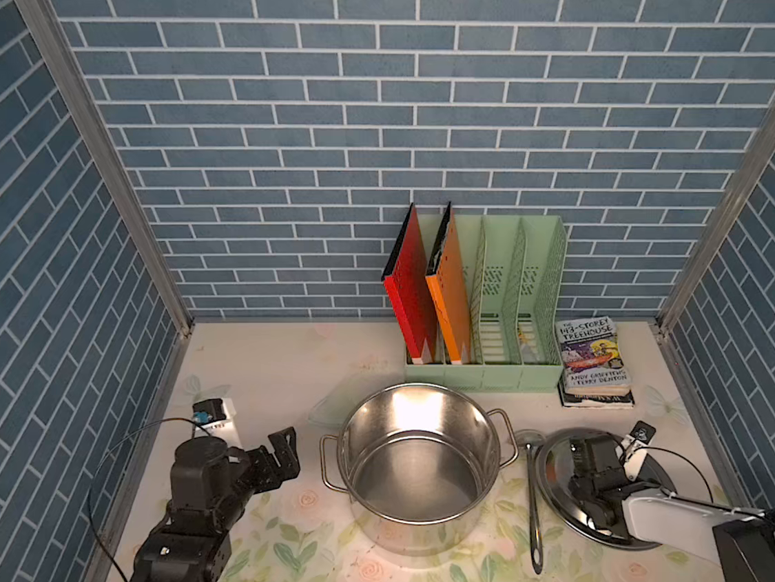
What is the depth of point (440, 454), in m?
0.968
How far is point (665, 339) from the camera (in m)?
1.271
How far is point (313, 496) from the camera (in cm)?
94.2
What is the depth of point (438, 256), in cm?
91.9
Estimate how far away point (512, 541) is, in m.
0.892
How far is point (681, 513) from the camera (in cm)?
57.6
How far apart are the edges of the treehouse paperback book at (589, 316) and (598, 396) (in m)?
0.207
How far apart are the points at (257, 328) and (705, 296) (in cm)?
103.0
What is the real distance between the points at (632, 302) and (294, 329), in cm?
82.4
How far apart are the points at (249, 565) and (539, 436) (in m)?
0.580
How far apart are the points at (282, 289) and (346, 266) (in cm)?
16.6
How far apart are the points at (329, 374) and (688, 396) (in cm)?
81.2
